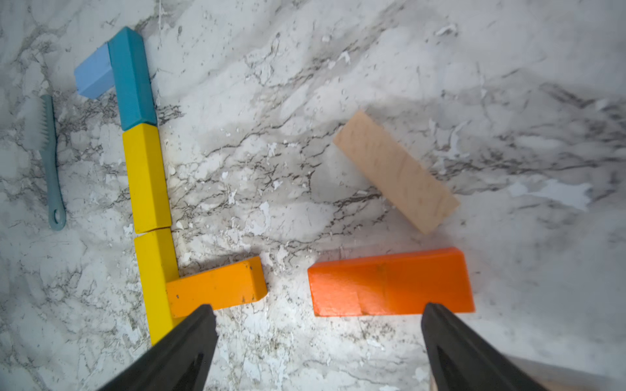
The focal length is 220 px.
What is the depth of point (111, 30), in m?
0.24
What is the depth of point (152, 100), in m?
0.21
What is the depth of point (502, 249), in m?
0.12
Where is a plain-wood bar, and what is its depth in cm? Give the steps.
Position in the image: (394, 172)
Edges: (346, 123), (444, 220)
Size in the image = sqrt((444 - 346)^2 + (220 - 123)^2) = 138 px
True size ≈ 7.6 cm
Depth = focal length * true size / size in the image = 220 * 7.6 / 138 = 12.1 cm
